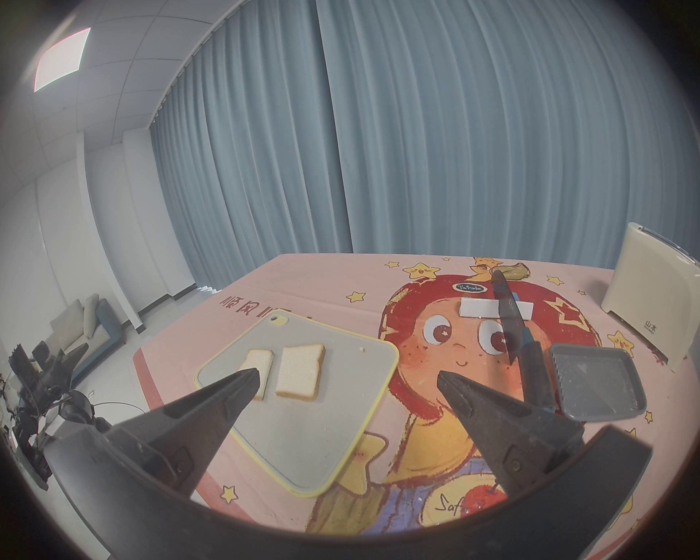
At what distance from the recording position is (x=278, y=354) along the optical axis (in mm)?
251

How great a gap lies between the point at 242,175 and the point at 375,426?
166.5 centimetres

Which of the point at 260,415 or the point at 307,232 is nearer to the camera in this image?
the point at 260,415

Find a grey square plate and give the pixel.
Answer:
[596, 372]

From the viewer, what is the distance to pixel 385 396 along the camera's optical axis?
179 millimetres

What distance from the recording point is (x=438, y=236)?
903 millimetres

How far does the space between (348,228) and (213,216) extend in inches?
59.20

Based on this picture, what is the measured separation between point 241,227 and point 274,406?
1716mm

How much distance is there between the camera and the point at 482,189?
705 mm

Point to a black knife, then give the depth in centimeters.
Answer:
(521, 343), 14.4 centimeters

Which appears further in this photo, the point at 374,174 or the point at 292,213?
the point at 292,213

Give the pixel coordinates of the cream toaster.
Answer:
(652, 292)

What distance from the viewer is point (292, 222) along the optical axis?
4.103ft

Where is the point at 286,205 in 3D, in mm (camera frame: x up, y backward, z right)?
(509, -1195, -436)

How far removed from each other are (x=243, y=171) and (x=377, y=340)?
5.165ft

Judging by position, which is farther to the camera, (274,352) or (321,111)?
(321,111)

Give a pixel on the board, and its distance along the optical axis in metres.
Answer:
(313, 437), 0.147 metres

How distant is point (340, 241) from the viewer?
112.6 cm

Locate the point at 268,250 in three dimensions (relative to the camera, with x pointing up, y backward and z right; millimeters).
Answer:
(248, -1504, -689)

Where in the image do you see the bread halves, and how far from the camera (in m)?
[259,364], 0.227 m

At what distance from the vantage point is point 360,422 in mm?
157

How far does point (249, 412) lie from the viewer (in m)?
0.173
